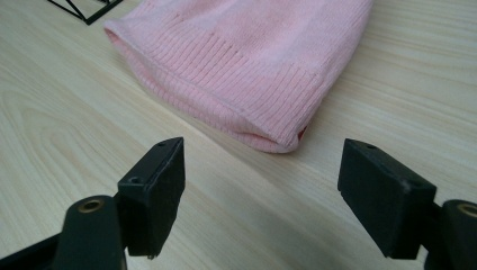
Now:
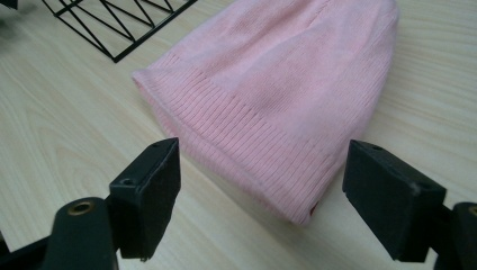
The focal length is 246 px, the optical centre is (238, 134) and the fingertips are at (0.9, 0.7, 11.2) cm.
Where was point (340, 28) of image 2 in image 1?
out of view
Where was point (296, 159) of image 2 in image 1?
[281, 84]
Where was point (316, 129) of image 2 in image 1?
[301, 52]
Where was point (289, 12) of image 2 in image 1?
out of view
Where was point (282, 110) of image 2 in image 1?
[265, 47]
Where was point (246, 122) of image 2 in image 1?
[227, 59]
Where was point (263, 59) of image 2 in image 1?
out of view
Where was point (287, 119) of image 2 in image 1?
[270, 54]
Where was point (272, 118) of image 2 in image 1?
[255, 55]
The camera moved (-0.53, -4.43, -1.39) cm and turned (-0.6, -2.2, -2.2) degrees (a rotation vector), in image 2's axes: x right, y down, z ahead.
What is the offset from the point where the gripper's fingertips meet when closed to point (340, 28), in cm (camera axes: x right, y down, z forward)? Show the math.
Match in image 1: out of view, so can't triangulate
Depth by eye ≈ 19.3 cm
Right of the camera = (x - centre x) × depth / focal length = (340 - 238) × 19.3 / 246 = 8.0 cm
Down from the camera = (y - centre y) × depth / focal length = (28 - 134) × 19.3 / 246 = -8.3 cm
Offset = (right, down, depth) - fingertips = (8.0, -8.3, 19.3) - (0.9, 0.7, 11.2) = (7.1, -9.0, 8.1) cm
If I closed now, would that point be between the fingertips? no
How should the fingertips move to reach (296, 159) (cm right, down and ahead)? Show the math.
Match in image 1: (281, 84)
Lens distortion: small
Without the rotation = (281, 84) rotated by (0.6, 2.2, 2.2) degrees = (293, 83)
Parallax in y = 83 - 159 = -76 px
Pixels from centre = 83 - 134 = -51 px
Depth = (focal length × move down - pixels from centre × move ahead) / parallax = (246 × (-4.43) - (-51) × (-1.39)) / (-76) = (-1089.78 - 70.89) / (-76) = -1160.67 / (-76) = 15.3 cm
Right of the camera = (x - centre x) × depth / focal length = (296 - 238) × 15.3 / 246 = 3.6 cm
Down from the camera = (y - centre y) × depth / focal length = (159 - 134) × 15.3 / 246 = 1.6 cm
Offset = (right, down, depth) - fingertips = (3.6, 1.6, 15.3) - (0.9, 0.7, 11.2) = (2.7, 0.9, 4.1) cm
If I closed now, would that point be between the fingertips? no
